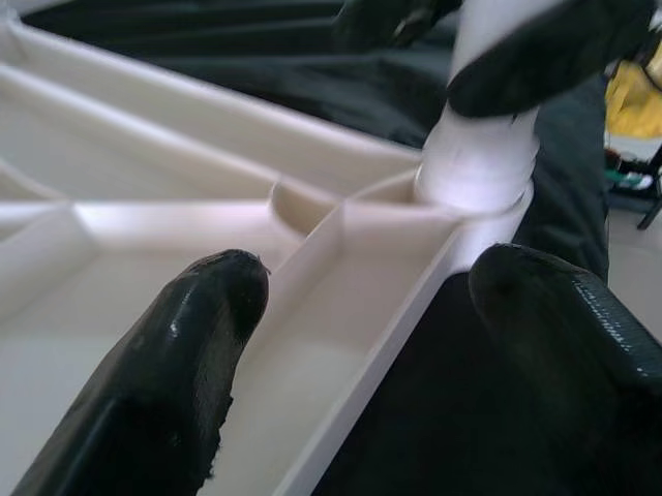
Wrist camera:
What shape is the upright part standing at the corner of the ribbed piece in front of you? Roughly cylindrical
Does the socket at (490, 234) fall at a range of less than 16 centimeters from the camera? no
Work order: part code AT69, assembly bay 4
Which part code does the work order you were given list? AT69
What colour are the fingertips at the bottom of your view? The fingertips are black.
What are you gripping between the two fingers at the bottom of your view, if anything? I'm not gripping anything between them; the two fingers are apart.
